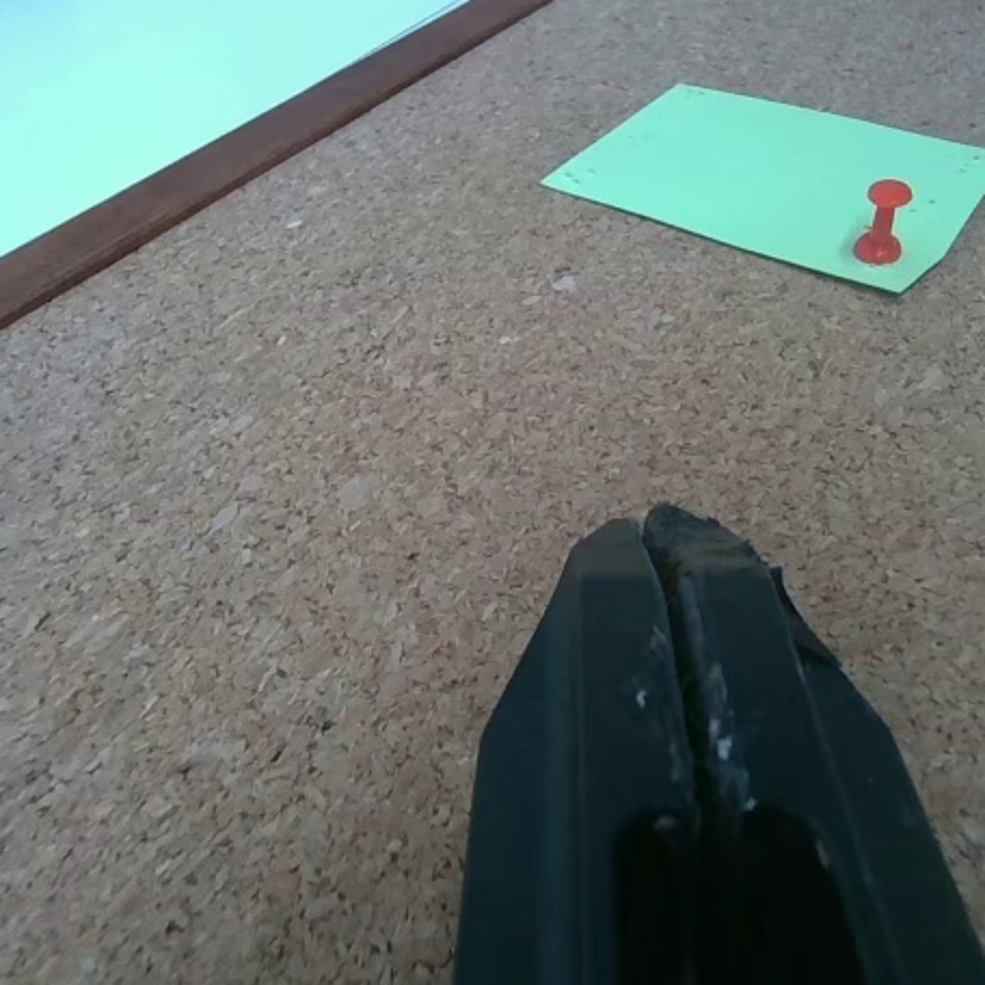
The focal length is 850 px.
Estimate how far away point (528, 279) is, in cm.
15.0
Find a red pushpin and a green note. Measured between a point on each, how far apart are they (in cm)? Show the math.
Red pushpin: pixel (878, 249), depth ≈ 14.7 cm
Green note: pixel (759, 176), depth ≈ 16.8 cm
Gap in the image plane ≈ 2.6 cm
Depth gap = 16.8 − 14.7 = 2.1 cm
Distance = √(gap in the image plane² + depth gap²) = √(2.6² + 2.1²) = 3.3 cm
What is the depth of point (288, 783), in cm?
9.3
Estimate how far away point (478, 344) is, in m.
0.14
